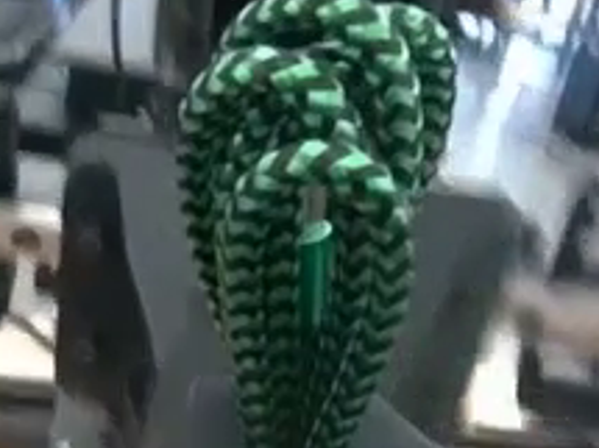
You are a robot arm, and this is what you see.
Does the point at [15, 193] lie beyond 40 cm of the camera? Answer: no
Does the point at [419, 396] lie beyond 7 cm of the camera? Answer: yes
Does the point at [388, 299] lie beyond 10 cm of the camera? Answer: no
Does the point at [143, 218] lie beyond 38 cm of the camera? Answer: no
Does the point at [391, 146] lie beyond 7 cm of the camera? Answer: yes
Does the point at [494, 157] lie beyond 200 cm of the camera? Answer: yes
